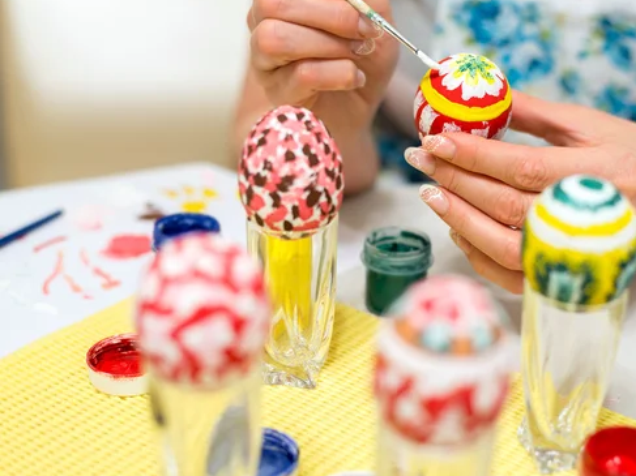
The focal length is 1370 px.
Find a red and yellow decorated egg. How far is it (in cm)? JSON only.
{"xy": [464, 98], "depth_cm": 59.0}
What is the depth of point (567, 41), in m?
0.808
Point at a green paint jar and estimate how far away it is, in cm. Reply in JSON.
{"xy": [393, 265], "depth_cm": 62.5}
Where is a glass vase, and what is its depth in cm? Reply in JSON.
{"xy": [564, 374], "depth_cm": 52.9}
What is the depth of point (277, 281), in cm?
56.9
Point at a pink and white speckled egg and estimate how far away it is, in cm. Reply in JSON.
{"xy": [203, 312], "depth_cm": 44.5}
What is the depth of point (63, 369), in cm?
57.9
